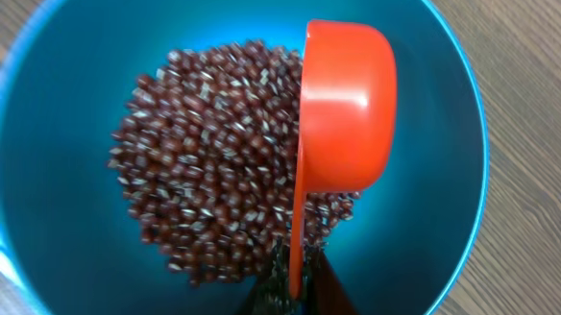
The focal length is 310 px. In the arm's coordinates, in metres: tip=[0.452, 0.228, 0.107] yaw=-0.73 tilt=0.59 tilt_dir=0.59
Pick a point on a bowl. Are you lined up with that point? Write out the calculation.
Bowl: at (106, 28)
Going straight down, the gripper lands at: (285, 236)
Error right in the picture ≈ -0.075 m
Error up in the picture ≈ 0.084 m
Picture right, in the arm's axes = (cos(yaw), sin(yaw)) = (cos(-0.73), sin(-0.73)) = (0.745, -0.667)
Picture up, in the arm's axes = (-sin(yaw), cos(yaw)) = (0.667, 0.745)
Move = error right × picture right + error up × picture up = -0.075 × (0.745, -0.667) + 0.084 × (0.667, 0.745) = (0.000, 0.113) m
Target = tip + move = (0.452, 0.228) + (0.000, 0.113) = (0.452, 0.341) m
Length of the move = √(0.000² + 0.113²) = 0.113 m
Lined up (within 0.02 m)? 0.113 ≥ 0.02, so no
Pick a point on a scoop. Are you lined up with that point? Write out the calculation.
Scoop: at (349, 78)
Going straight down, the gripper lands at: (285, 236)
Error right in the picture ≈ 0.012 m
Error up in the picture ≈ 0.055 m
Picture right, in the arm's axes = (cos(yaw), sin(yaw)) = (cos(-0.73), sin(-0.73)) = (0.745, -0.667)
Picture up, in the arm's axes = (-sin(yaw), cos(yaw)) = (0.667, 0.745)
Move = error right × picture right + error up × picture up = 0.012 × (0.745, -0.667) + 0.055 × (0.667, 0.745) = (0.046, 0.033) m
Target = tip + move = (0.452, 0.228) + (0.046, 0.033) = (0.498, 0.261) m
Length of the move = √(0.046² + 0.033²) = 0.057 m
Lined up (within 0.02 m)? 0.057 ≥ 0.02, so no
